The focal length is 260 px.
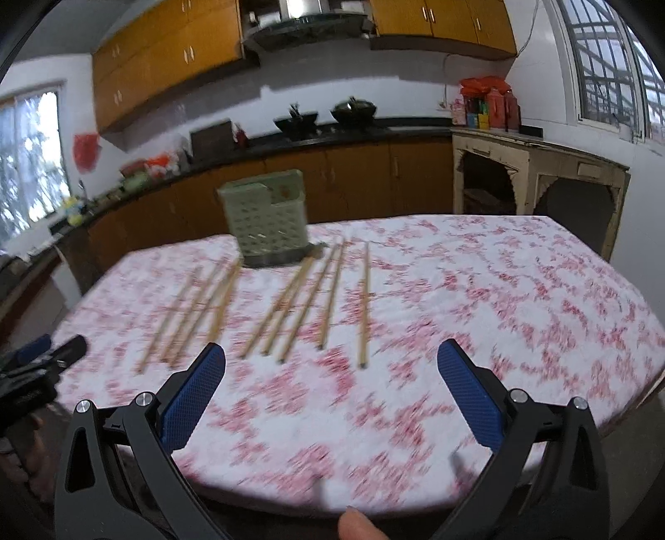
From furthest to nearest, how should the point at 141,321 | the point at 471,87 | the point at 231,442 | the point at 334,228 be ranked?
the point at 471,87, the point at 334,228, the point at 141,321, the point at 231,442

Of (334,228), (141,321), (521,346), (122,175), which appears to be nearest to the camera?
(521,346)

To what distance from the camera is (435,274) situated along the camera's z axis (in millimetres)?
355

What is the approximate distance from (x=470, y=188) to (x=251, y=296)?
1.484 metres

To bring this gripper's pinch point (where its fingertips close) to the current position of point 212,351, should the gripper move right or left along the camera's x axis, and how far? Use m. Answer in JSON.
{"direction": "left", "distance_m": 0.052}

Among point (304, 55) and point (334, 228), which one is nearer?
point (334, 228)

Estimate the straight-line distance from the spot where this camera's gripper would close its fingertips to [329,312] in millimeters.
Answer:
190

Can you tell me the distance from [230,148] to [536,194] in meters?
2.084

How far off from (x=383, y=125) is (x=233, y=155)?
1153mm

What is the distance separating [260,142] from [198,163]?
0.535m

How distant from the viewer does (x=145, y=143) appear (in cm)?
179.5

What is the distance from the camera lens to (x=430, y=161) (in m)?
1.380

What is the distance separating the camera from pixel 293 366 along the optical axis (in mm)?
252

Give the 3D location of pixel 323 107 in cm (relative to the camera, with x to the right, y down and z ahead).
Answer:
(-6.3, -125.9, 170.6)

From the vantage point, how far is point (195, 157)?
1.841m

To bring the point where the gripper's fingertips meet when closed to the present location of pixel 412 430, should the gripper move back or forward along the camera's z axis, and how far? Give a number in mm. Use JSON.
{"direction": "forward", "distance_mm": 47}

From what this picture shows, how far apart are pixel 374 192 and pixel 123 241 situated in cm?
180.0

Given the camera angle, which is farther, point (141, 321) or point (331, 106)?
point (331, 106)

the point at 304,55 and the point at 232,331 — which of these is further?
the point at 304,55

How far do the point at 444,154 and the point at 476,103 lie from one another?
30.67 inches

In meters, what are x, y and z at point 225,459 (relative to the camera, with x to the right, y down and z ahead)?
(-0.093, 0.165, 0.163)

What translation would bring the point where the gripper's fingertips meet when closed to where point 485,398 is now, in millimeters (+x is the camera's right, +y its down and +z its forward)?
(49, 5, -64)

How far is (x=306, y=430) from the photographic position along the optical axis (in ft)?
0.618

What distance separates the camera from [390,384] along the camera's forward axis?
0.220 meters

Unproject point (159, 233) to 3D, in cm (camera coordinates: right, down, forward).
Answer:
(-137.7, -29.3, 169.7)

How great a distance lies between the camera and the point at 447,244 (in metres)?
0.426

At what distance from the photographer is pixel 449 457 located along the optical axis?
0.147 metres
